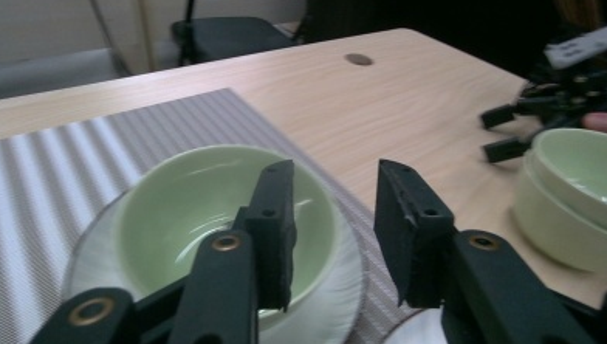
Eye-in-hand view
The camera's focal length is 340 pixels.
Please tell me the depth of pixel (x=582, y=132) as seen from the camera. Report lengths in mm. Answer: 304
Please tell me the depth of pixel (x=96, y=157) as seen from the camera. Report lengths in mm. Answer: 311
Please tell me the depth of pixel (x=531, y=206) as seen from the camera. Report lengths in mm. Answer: 277
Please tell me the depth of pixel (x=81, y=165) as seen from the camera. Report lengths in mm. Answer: 301
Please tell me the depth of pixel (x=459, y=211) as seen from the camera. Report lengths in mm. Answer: 324
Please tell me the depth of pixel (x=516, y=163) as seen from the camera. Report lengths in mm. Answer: 400
